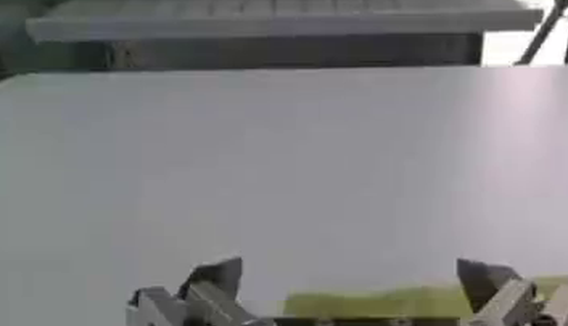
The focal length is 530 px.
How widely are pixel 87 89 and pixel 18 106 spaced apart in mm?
57

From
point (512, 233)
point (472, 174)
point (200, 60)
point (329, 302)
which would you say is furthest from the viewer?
point (200, 60)

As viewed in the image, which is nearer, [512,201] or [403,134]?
[512,201]

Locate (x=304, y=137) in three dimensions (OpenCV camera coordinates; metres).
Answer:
(0.016, -0.019, 0.392)

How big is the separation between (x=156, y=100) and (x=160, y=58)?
2.803 feet

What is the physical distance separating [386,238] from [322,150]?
0.105m

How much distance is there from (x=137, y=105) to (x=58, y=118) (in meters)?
0.061

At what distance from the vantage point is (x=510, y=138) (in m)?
0.378

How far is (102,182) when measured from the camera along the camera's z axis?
0.349 m

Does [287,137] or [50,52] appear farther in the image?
[50,52]

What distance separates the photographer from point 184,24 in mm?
930

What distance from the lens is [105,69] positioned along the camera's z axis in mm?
1274

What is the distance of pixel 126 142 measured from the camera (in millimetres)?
393

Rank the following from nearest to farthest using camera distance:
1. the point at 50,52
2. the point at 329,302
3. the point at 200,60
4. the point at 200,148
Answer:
the point at 329,302 < the point at 200,148 < the point at 50,52 < the point at 200,60

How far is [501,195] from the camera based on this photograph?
0.318m

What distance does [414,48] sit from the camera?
1267 mm

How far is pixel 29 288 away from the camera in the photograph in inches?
10.49

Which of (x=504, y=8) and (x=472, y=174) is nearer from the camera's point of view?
(x=472, y=174)

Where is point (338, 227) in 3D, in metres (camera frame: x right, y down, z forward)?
(0.031, 0.036, 0.297)

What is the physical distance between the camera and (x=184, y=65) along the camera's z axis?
1274mm

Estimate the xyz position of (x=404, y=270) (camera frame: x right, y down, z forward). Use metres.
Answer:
(0.061, 0.054, 0.265)

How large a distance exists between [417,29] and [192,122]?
62.7cm

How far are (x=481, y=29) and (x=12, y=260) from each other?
85.5 cm
